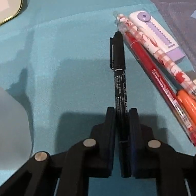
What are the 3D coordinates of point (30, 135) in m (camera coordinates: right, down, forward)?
(-0.059, 0.033, 0.124)

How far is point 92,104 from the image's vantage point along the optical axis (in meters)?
0.14

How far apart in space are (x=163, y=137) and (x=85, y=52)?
0.359ft

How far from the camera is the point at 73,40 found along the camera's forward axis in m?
0.16

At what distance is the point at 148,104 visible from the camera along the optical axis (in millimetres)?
131

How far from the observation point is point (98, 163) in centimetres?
7.5

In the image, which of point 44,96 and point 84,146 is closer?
point 84,146

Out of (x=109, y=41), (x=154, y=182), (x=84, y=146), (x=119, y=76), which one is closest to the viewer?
(x=84, y=146)

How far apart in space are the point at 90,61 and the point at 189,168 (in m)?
0.12

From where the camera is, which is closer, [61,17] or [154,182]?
[154,182]

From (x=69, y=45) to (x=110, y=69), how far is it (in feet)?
0.17

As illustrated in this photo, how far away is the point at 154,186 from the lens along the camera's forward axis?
0.10 meters

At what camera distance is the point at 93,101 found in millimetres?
135

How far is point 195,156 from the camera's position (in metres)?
0.07

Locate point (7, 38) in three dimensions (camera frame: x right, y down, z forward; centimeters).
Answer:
(-12.1, -7.0, 17.1)

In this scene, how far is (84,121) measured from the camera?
130mm

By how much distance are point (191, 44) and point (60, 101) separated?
155mm
